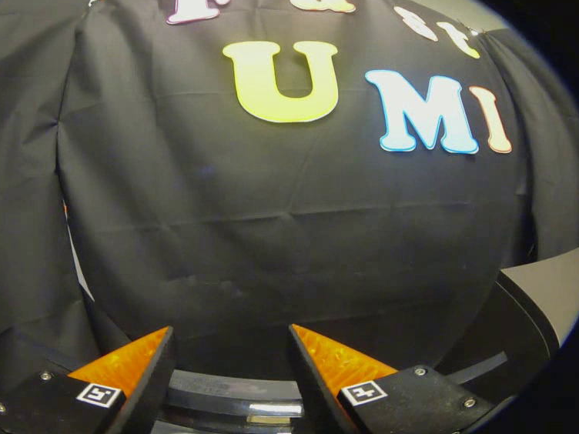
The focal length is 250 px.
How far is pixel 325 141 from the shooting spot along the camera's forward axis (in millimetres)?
658

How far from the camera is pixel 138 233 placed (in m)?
0.543

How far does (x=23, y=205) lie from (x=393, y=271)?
1030 millimetres

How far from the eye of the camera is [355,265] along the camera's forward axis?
719mm

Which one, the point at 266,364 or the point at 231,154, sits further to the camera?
the point at 266,364

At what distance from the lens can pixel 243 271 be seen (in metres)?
0.664

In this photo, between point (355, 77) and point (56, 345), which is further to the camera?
point (355, 77)

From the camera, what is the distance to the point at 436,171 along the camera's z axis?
0.674 metres

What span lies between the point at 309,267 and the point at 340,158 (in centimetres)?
35.7

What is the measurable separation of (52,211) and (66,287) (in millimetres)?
224

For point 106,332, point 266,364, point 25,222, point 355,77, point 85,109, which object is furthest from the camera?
point 266,364

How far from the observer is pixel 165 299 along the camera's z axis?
585 mm

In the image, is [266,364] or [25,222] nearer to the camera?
[25,222]

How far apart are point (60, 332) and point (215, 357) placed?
0.484 m

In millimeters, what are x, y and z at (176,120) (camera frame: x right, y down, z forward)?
(-274, -290, 555)

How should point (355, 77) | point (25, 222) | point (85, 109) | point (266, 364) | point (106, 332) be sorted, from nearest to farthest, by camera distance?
point (25, 222) → point (85, 109) → point (106, 332) → point (355, 77) → point (266, 364)

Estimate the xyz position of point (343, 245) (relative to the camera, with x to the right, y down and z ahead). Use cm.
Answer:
(15.4, 8.9, 70.4)

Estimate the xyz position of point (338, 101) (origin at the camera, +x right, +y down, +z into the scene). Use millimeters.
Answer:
(154, -371, 642)

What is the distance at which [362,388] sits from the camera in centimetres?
6.7

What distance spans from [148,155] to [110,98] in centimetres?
22.9

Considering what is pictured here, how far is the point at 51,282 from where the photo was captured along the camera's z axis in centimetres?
37.4

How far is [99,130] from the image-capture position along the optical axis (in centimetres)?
46.7

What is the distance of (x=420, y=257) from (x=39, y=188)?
108.7 centimetres
